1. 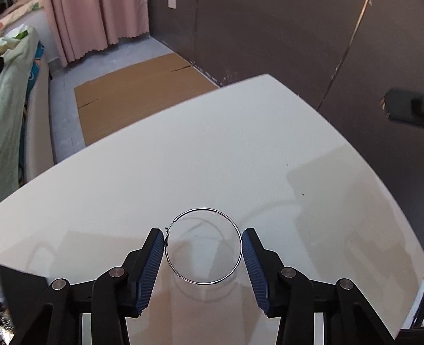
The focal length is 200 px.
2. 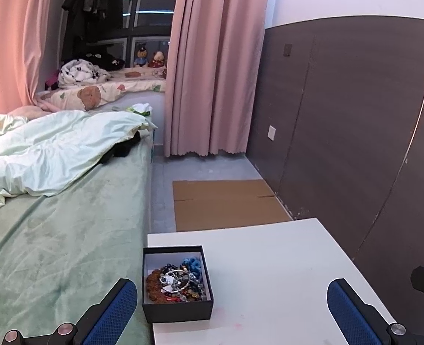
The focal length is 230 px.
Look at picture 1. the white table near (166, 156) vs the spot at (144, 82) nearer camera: The white table near (166, 156)
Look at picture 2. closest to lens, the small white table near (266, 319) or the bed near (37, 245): The small white table
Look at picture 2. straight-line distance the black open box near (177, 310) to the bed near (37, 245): 14.6 in
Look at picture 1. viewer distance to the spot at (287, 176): 7.0 in
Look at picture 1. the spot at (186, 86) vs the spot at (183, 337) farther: The spot at (186, 86)
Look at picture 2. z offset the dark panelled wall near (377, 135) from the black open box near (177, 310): 16.1 in
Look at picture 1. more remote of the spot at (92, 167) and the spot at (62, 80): The spot at (62, 80)
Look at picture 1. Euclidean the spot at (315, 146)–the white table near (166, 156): 6.1 in
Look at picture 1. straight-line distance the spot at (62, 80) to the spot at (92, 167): 51.2 in
